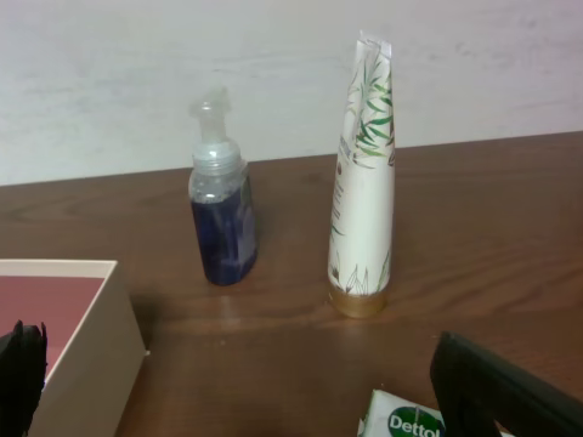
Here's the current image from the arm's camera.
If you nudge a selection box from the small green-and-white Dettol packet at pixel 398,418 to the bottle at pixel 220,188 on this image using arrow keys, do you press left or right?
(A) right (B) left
B
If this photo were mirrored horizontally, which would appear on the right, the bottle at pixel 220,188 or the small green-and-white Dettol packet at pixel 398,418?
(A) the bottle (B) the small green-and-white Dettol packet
A
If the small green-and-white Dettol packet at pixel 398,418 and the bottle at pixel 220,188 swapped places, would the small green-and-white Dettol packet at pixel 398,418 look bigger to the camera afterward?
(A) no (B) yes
A
